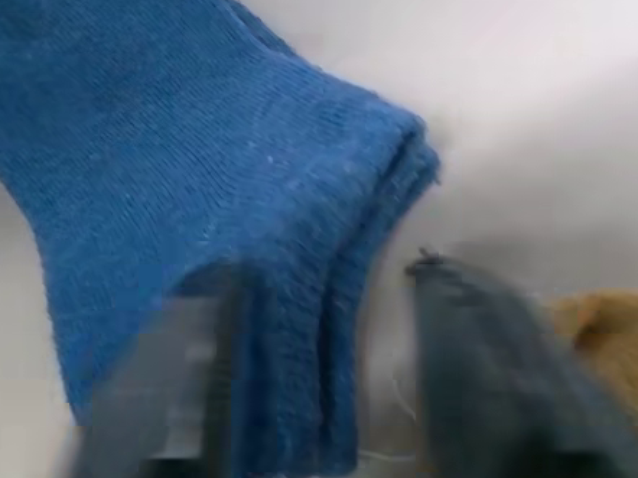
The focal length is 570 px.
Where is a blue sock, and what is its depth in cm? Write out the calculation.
Position in the image: (163, 142)
Endpoints: (55, 339), (280, 40)
Apparent size = √((280 − 55)² + (339 − 40)²) = 374 px
True size ≈ 8.8 cm
Depth = focal length × true size ÷ apparent size = 570 × 8.8 ÷ 374 = 13.4 cm
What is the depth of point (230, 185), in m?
0.118
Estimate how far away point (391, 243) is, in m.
0.121
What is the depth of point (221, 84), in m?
0.134
